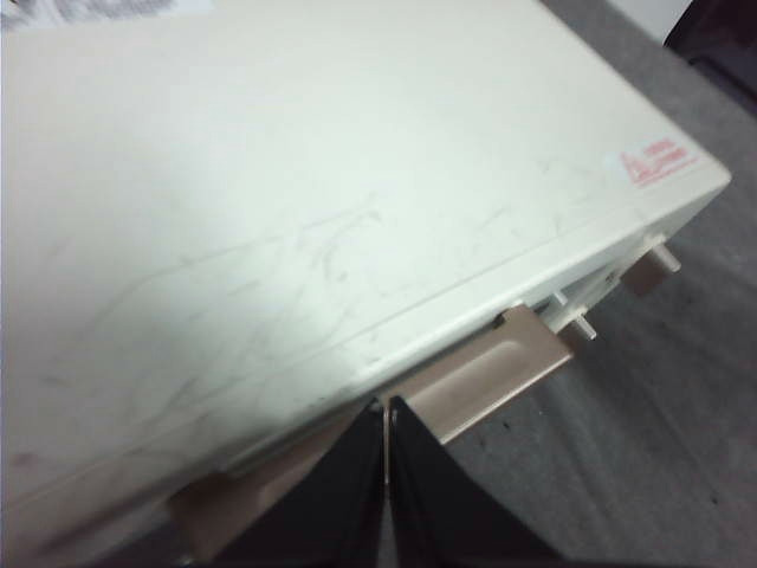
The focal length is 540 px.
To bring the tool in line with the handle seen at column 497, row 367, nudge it right.
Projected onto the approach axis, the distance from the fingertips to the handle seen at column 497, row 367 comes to 1.8in.
